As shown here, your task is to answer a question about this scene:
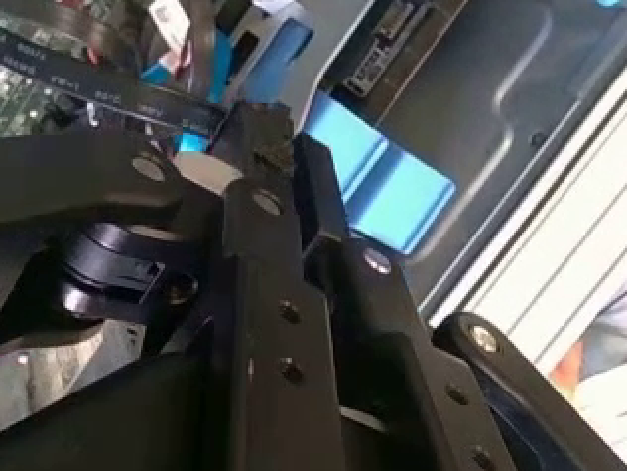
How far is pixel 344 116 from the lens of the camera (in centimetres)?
20.7

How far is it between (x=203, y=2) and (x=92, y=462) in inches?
6.35

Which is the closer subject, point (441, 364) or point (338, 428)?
point (338, 428)

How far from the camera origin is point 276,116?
15.2 cm

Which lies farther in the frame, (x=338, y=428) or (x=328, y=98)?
(x=328, y=98)

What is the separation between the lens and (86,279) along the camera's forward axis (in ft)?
0.350

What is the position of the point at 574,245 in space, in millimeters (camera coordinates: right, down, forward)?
(163, 6, 509)

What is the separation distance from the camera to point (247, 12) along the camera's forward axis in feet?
0.831

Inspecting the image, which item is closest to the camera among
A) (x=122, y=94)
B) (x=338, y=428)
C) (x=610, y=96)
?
(x=338, y=428)

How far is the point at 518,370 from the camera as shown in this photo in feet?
0.382

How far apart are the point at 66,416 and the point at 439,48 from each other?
0.244m

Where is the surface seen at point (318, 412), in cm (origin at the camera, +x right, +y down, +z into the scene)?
(0.0, 1.8, 8.1)

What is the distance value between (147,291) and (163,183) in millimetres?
16

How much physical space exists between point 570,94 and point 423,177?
0.053m

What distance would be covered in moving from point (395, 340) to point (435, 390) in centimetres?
1.1

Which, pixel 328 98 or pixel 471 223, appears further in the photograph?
pixel 471 223

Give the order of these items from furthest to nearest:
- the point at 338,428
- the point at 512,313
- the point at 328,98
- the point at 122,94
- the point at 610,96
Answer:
1. the point at 512,313
2. the point at 610,96
3. the point at 328,98
4. the point at 122,94
5. the point at 338,428

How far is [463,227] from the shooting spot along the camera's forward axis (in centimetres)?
24.6

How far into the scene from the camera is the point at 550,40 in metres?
0.257

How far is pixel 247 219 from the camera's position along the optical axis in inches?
4.45

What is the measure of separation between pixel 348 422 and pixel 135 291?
3.6cm

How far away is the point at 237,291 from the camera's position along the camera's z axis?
0.306 feet

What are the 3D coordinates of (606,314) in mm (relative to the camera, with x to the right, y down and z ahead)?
(291, 79, 816)
